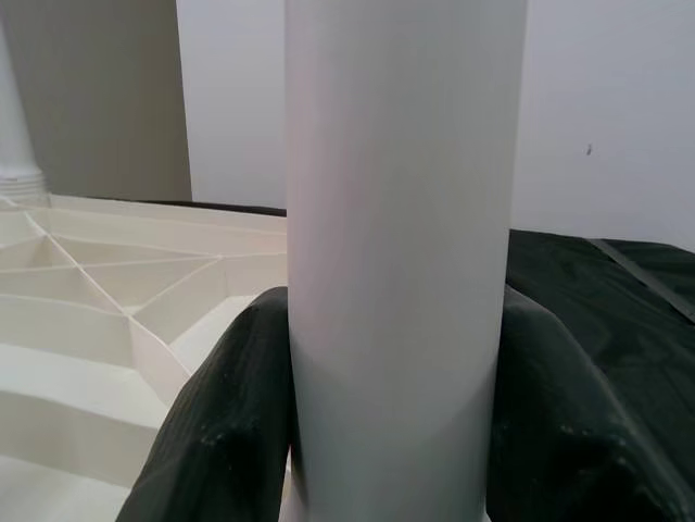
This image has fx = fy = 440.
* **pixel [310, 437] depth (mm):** 71
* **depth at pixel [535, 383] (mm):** 60
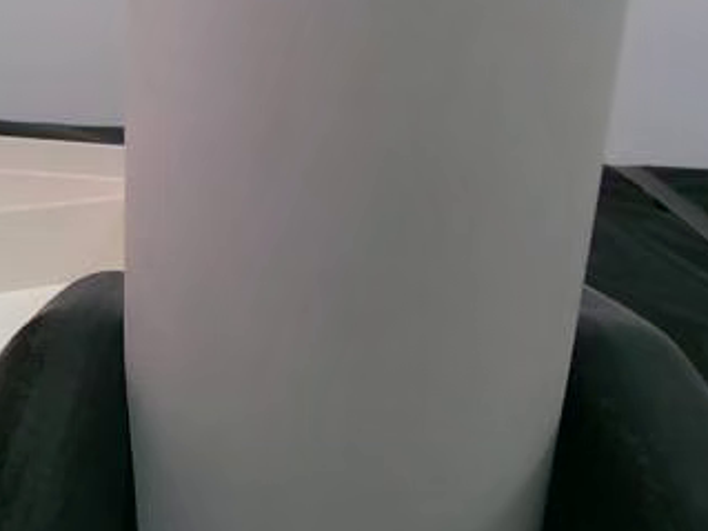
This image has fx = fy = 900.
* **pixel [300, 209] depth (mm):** 56
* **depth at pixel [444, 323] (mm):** 59
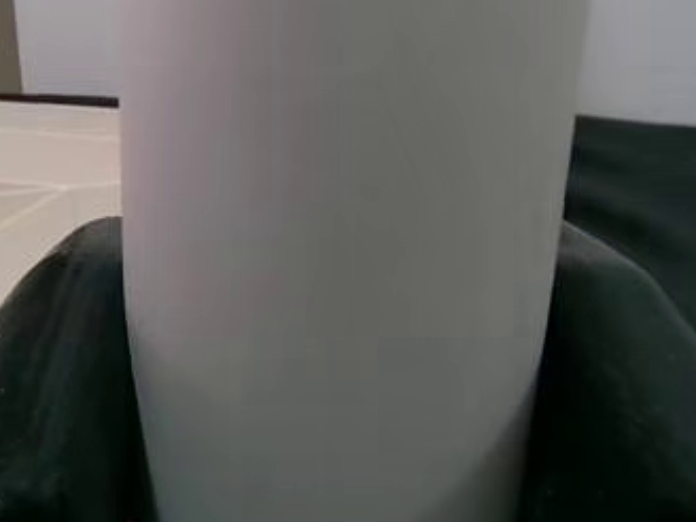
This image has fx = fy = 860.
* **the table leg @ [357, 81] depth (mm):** 56
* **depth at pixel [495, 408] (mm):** 68
